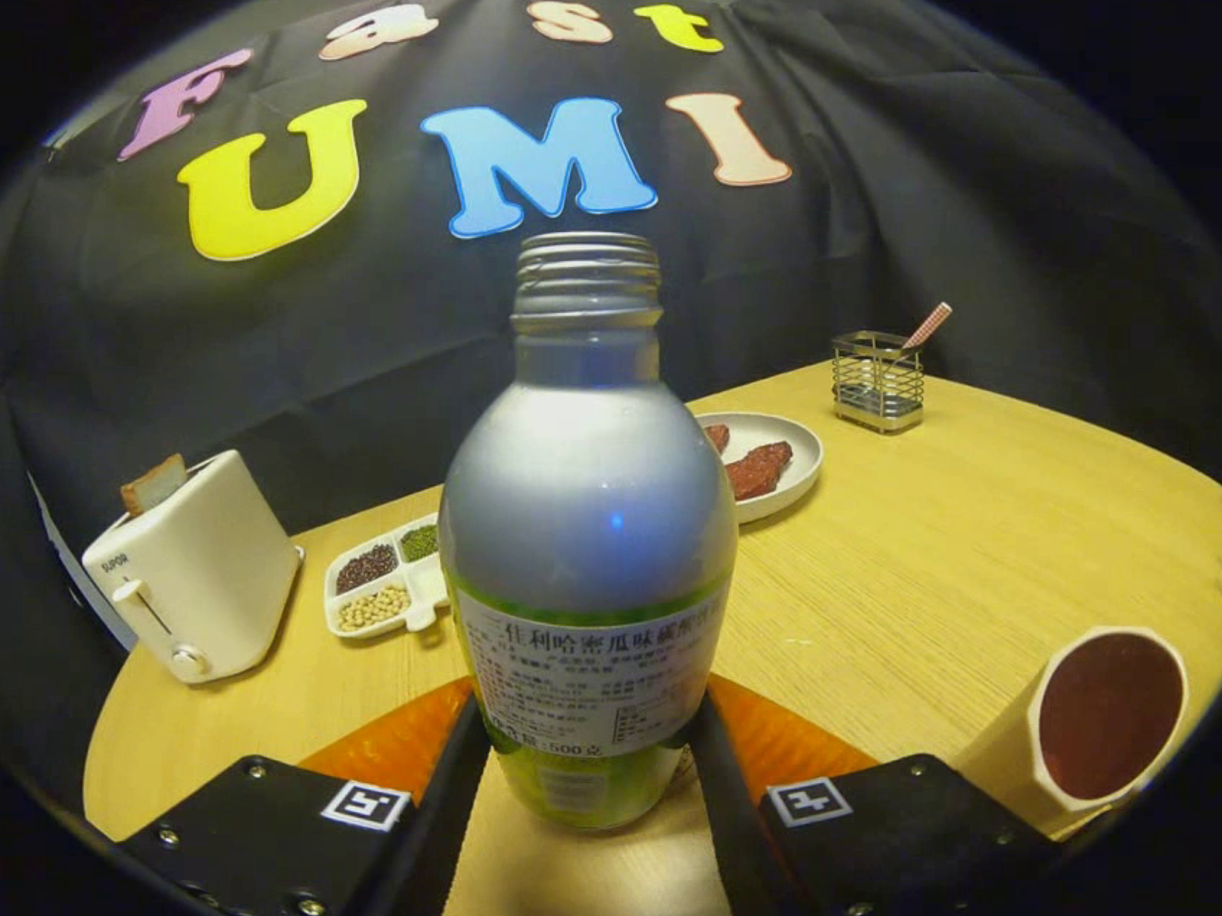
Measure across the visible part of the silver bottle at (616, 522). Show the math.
Real span ~ 5.7 cm
Opposite edges: (444, 559), (732, 498)
Span in pixels = sqrt((732 - 444)**2 + (559 - 498)**2) = 294 px
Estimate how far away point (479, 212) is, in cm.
52.8
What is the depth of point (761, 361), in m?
0.751
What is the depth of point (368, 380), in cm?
55.1
